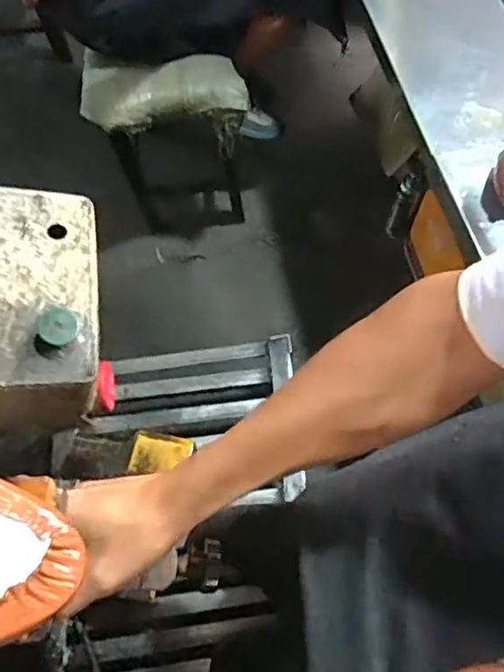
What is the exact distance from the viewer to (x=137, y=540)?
433mm

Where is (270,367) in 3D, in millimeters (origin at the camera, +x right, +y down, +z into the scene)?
(39, 53, 1138)

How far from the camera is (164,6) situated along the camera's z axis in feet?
3.376

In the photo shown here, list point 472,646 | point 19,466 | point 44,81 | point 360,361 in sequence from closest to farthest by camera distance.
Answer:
point 360,361 < point 472,646 < point 19,466 < point 44,81

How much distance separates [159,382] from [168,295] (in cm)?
38.5

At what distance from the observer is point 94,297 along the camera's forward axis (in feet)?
2.108

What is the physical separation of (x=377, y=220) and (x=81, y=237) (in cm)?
102.0

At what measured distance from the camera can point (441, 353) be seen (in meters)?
0.366

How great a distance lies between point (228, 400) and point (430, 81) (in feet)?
2.230

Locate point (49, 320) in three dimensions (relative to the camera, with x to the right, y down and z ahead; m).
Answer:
(-0.197, -0.021, 0.579)

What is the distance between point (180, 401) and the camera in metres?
1.129

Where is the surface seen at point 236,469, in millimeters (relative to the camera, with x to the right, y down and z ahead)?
(-10, 90, 424)

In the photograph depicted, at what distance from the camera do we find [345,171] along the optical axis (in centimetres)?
145.0

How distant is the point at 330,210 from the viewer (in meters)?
1.504

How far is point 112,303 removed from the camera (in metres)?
1.402

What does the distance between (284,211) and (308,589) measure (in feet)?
3.714

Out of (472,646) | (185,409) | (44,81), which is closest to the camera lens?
(472,646)

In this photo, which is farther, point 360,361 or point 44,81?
point 44,81

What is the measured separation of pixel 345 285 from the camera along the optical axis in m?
1.552

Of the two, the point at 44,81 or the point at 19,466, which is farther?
the point at 44,81

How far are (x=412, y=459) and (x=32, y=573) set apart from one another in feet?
1.119

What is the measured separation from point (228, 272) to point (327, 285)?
272 millimetres

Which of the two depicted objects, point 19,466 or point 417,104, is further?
point 19,466
